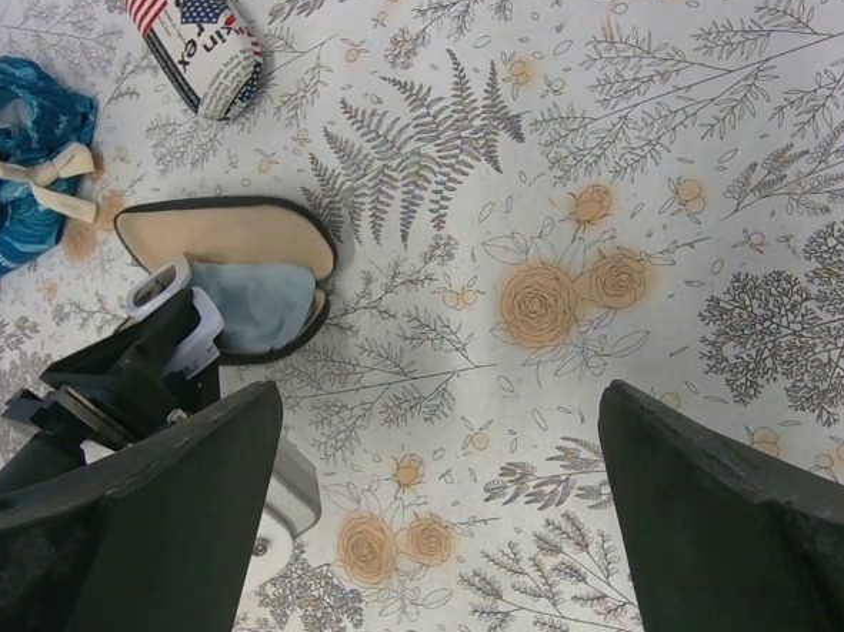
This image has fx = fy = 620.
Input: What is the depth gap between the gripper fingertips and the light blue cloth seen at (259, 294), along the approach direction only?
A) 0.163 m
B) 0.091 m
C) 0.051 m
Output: A) 0.163 m
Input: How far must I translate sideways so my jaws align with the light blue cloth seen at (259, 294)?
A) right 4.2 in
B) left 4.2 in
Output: B) left 4.2 in
